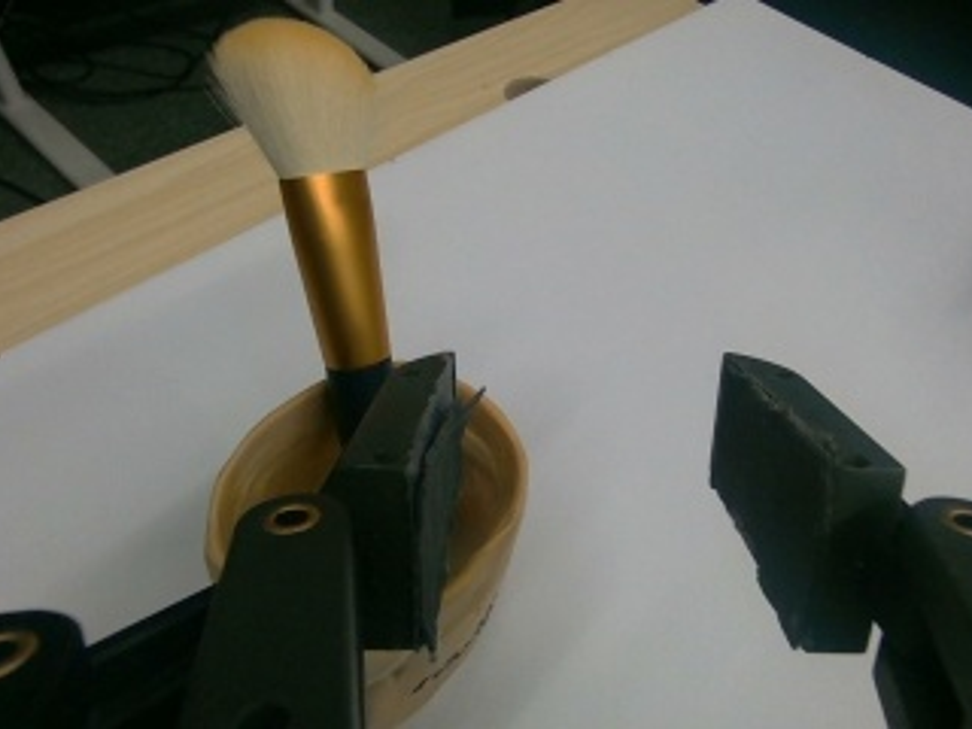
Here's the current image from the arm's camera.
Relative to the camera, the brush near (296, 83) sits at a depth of 5.0 inches.
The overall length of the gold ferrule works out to 1.8 inches.
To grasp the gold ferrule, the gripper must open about 0.7 inches.
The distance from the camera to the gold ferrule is 5.5 inches.
